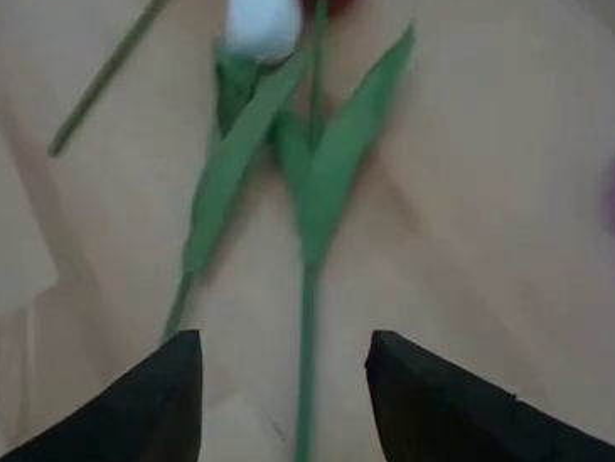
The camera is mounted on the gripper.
larger camera distance the white tulip seen at (262, 7) or point (612, 316) = white tulip seen at (262, 7)
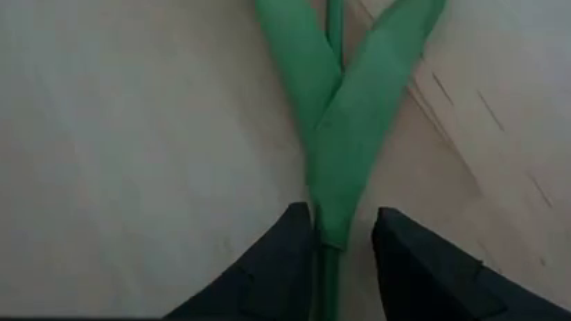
larger camera distance point (211, 296) or point (417, 170) = point (417, 170)
